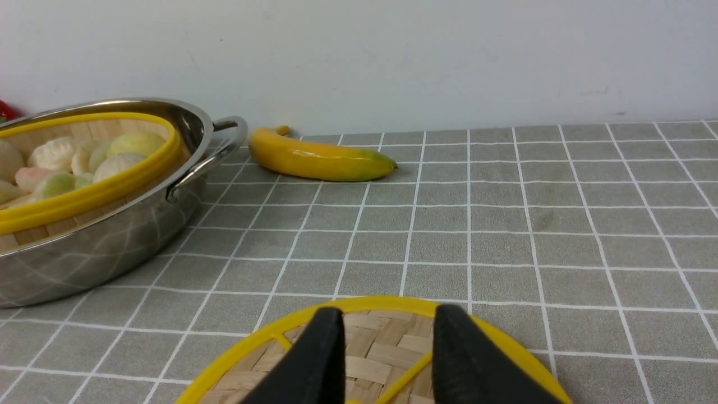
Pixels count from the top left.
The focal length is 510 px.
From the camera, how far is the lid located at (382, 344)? Roughly 288mm.
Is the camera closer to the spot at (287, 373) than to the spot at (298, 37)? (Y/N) Y.
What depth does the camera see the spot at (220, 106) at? Roughly 570mm.
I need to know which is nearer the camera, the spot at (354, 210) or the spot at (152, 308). The spot at (152, 308).
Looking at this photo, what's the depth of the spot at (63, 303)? Roughly 389mm.
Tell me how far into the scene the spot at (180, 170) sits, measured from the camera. Roughly 385mm.
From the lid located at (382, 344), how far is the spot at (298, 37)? Roughly 346mm.
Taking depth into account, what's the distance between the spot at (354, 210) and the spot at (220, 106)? Roughly 227mm.
